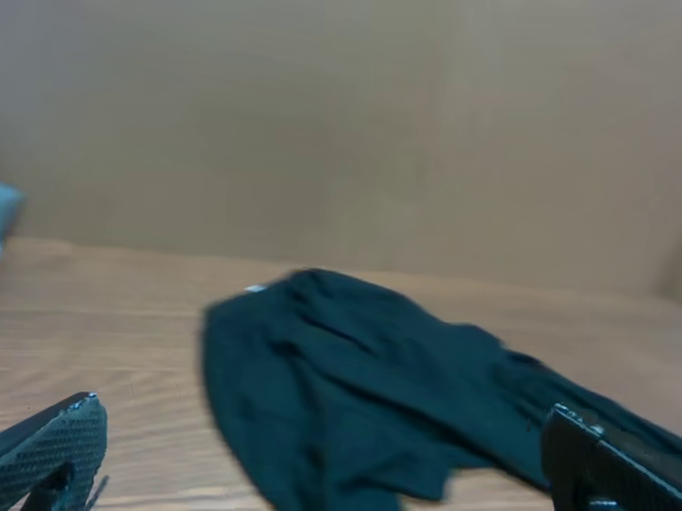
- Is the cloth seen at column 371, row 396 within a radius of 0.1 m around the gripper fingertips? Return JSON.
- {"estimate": false}
